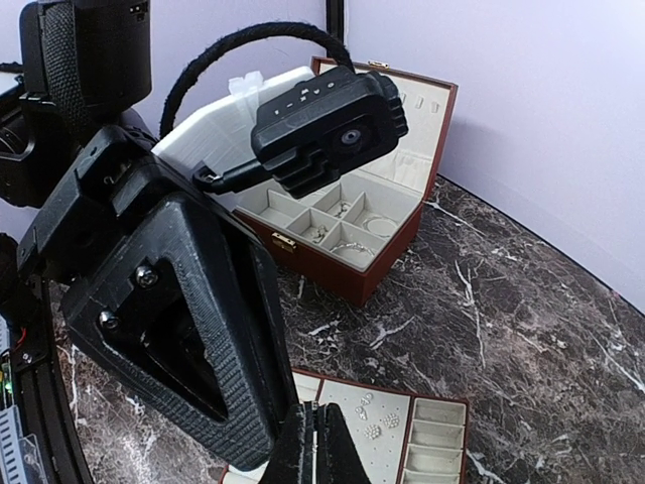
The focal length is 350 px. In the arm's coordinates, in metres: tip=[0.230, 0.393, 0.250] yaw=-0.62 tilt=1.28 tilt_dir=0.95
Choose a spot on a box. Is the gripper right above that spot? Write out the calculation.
Box: pixel (341, 236)
Where the gripper would land: below the picture
Gap right in the picture: about 0.038 m
Gap up in the picture: about 0.334 m
Picture right, in the arm's axes = (cos(yaw), sin(yaw)) = (cos(-0.62), sin(-0.62)) = (0.814, -0.581)
Picture up, in the arm's axes = (-sin(yaw), cos(yaw)) = (0.581, 0.814)
Move = gap right * picture right + gap up * picture up = 0.038 * (0.814, -0.581) + 0.334 * (0.581, 0.814) = (0.225, 0.250) m
New position = tip + move = (0.230, 0.393) + (0.225, 0.250) = (0.455, 0.643) m
Distance to move = sqrt(0.225^2 + 0.250^2) = 0.336 m
Lined up (within 0.02 m)? 0.336 >= 0.02, so no
